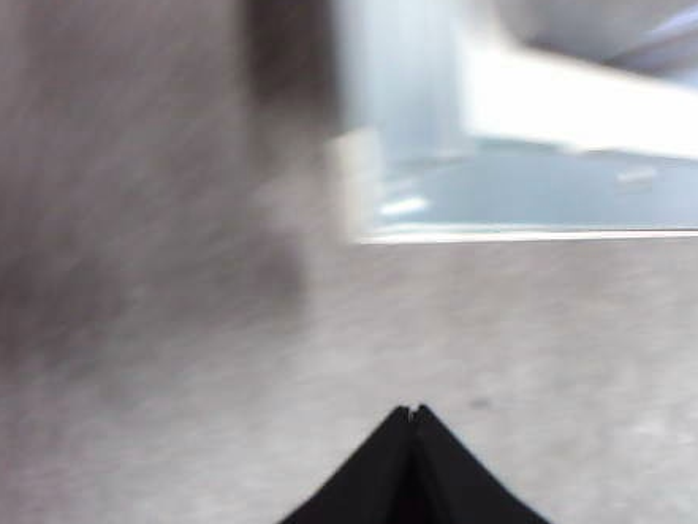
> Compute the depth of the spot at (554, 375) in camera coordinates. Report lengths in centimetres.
About 22.5 centimetres
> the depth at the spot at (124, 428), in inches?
About 5.7 inches
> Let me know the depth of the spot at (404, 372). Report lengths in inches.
About 7.4 inches
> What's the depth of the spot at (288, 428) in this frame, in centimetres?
About 16.6 centimetres
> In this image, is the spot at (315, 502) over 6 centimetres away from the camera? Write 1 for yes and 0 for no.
1
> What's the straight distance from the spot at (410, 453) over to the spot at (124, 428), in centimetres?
About 6.4 centimetres
